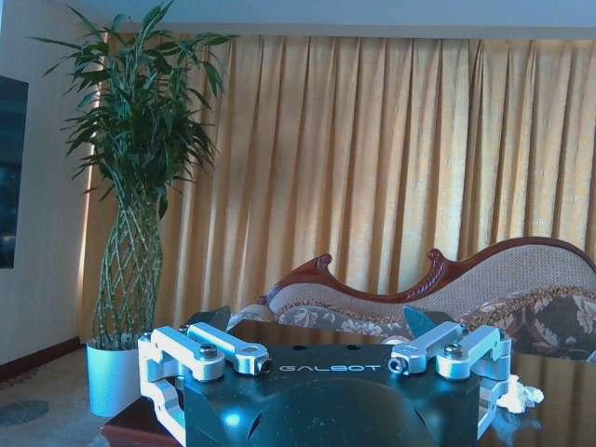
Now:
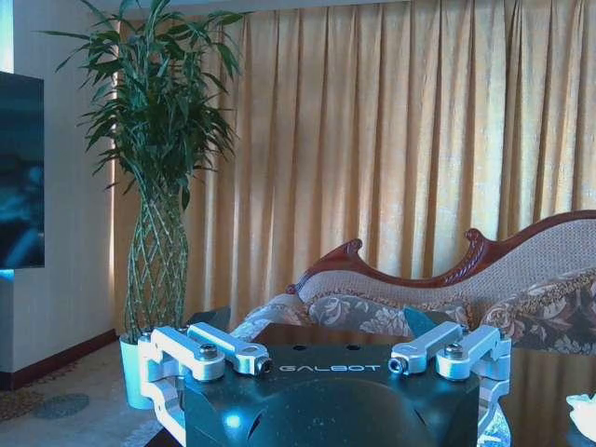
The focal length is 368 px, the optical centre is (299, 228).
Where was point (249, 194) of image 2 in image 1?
[225, 206]
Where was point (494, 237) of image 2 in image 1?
[454, 258]
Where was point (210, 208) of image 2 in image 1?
[186, 218]
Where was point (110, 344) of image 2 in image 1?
[73, 351]
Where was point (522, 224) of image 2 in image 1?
[480, 247]
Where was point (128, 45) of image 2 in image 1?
[116, 57]
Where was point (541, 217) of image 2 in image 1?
[496, 241]
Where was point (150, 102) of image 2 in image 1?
[135, 113]
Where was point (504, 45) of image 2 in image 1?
[467, 84]
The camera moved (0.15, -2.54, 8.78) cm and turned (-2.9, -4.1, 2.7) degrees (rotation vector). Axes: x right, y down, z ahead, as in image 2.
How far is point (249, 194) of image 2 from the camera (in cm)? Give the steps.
Same point in image 1: (225, 206)
Lens distortion: small
Corrected for the turn = (225, 206) rotated by (2.9, 4.1, -2.7) degrees = (250, 190)
Disparity in y = 190 − 194 = -4 px, too small to triangulate
Estimated depth ≈ 253.9 cm
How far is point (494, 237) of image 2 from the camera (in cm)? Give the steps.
Same point in image 1: (454, 258)
Lens distortion: small
Corrected for the turn = (454, 258) rotated by (2.9, 4.1, -2.7) degrees = (486, 232)
Disparity in x = 486 − 494 = -8 px, too small to triangulate
Estimated depth ≈ 215.5 cm
